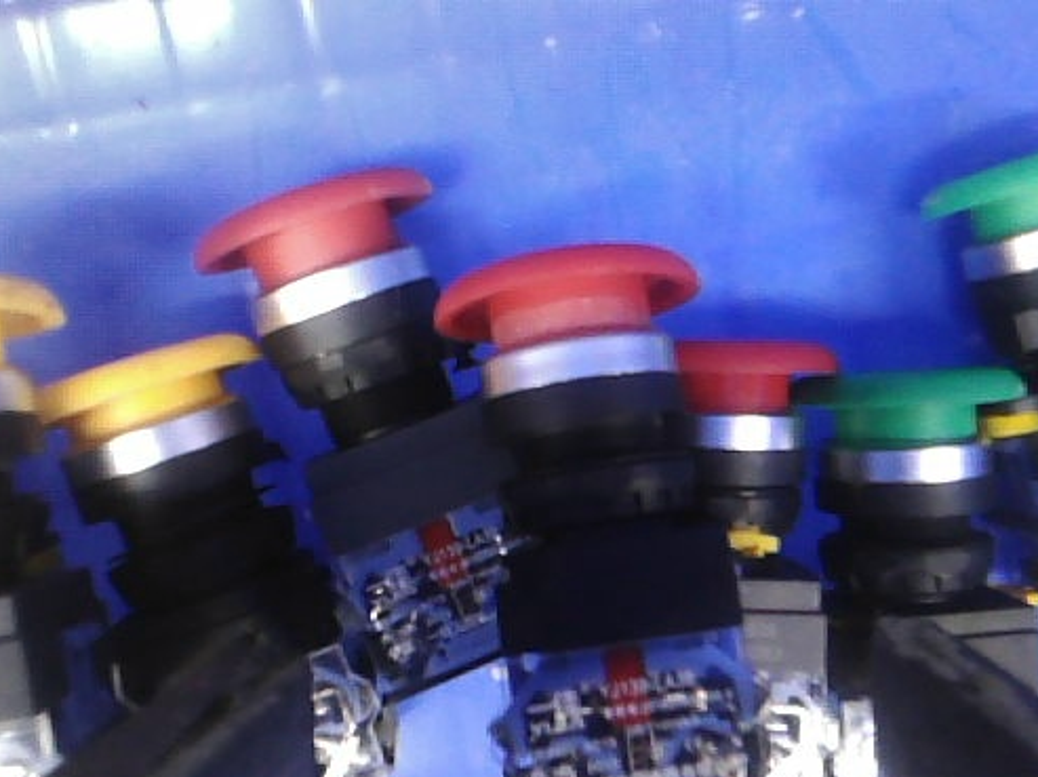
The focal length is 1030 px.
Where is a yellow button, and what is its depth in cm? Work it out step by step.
Location: (142, 390)
Opposite edges: (139, 355), (161, 421)
Size in the image = sqrt((161 - 139)^2 + (421 - 355)^2) = 70 px
Physical size: about 1.1 cm
Depth = focal length * physical size / size in the image = 1030 * 1.1 / 70 = 16.2 cm
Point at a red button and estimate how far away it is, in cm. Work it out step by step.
Location: (333, 222)
Opposite edges: (199, 268), (430, 189)
Size in the image = sqrt((430 - 199)^2 + (268 - 189)^2) = 244 px
Physical size: about 3.6 cm
Depth = focal length * physical size / size in the image = 1030 * 3.6 / 244 = 15.2 cm
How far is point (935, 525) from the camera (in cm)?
16.8
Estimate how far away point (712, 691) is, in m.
0.135
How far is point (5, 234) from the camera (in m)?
0.173
